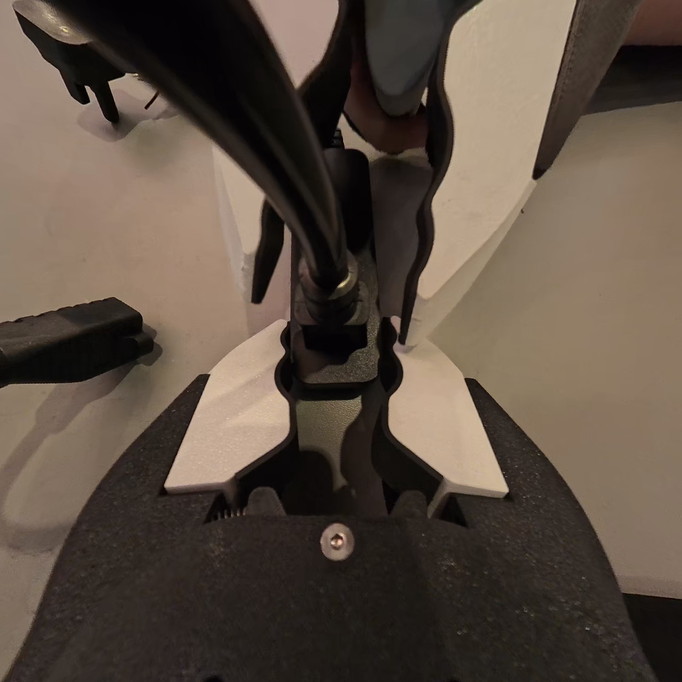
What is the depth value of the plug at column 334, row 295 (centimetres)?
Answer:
8.5
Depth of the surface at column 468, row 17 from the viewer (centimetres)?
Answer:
6.6
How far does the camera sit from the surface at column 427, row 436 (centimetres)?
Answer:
7.3
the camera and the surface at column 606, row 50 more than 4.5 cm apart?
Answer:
yes
